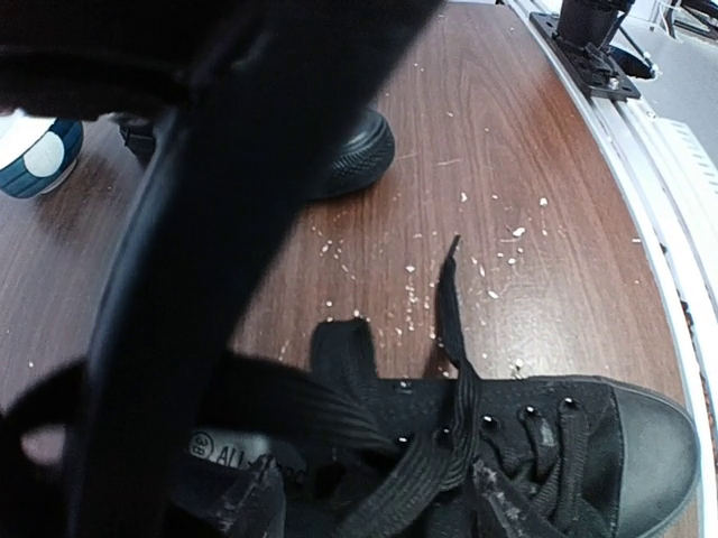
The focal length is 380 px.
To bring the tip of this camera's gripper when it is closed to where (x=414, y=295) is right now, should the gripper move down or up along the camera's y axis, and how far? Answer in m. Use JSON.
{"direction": "up", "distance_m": 0.045}

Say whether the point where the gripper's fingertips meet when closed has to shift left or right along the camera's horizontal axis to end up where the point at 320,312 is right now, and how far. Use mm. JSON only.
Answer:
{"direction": "left", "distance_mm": 26}

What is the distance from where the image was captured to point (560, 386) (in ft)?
0.422

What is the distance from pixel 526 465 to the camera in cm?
10.9

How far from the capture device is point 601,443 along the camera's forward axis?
10.9 cm

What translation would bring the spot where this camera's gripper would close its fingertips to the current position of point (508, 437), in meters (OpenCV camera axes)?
(0.046, 0.000, 0.021)

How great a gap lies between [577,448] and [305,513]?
0.095 meters

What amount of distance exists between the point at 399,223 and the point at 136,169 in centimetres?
23.3

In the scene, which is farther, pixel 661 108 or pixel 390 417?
pixel 661 108

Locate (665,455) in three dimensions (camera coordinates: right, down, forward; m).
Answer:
(0.112, 0.066, 0.101)

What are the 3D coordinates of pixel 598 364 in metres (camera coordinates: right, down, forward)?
(0.119, 0.044, 0.168)

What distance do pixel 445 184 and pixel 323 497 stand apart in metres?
0.194

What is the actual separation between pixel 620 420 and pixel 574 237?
0.130m

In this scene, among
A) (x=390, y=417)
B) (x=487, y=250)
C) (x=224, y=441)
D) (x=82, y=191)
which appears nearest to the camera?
(x=390, y=417)

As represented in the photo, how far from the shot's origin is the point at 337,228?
222mm

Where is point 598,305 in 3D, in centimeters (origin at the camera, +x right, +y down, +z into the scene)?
(12.9, 1.4, 18.5)

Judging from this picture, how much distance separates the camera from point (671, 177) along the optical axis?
0.229 meters

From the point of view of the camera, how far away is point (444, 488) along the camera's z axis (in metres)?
0.104

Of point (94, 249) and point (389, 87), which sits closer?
point (94, 249)

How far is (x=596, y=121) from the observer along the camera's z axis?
0.267 meters

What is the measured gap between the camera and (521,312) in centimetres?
18.7

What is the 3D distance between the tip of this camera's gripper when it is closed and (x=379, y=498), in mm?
13

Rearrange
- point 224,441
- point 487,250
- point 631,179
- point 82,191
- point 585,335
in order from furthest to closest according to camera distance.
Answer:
point 82,191
point 631,179
point 487,250
point 585,335
point 224,441

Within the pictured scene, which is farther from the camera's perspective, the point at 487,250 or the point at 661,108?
the point at 661,108

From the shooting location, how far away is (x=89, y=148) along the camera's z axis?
30.6 cm

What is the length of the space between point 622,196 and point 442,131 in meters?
0.141

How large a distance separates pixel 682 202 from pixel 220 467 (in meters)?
0.337
